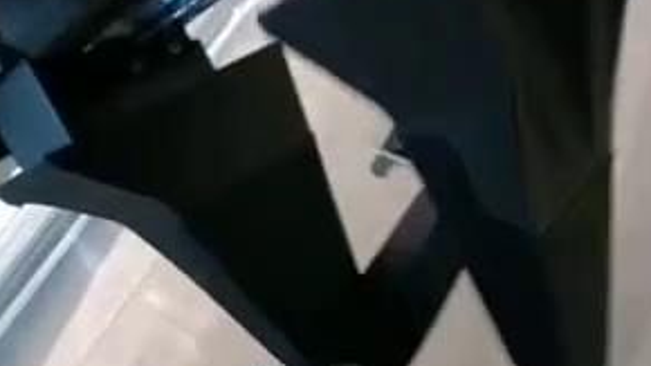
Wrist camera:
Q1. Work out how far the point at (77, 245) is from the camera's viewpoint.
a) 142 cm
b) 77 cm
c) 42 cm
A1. c)

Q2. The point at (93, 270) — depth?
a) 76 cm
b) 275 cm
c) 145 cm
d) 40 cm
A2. d)

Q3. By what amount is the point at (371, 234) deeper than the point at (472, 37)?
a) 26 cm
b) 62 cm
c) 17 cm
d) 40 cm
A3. a)

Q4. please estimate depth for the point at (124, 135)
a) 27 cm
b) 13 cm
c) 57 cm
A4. b)

